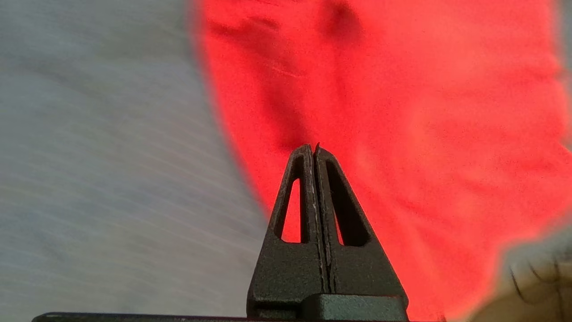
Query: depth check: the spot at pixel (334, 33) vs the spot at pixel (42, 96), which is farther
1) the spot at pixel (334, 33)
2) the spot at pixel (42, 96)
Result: 1) the spot at pixel (334, 33)
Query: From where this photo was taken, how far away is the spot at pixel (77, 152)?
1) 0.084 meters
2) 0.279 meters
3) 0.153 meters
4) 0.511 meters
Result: 3) 0.153 meters
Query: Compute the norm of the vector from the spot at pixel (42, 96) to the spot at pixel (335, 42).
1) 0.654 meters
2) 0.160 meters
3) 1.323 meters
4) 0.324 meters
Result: 2) 0.160 meters
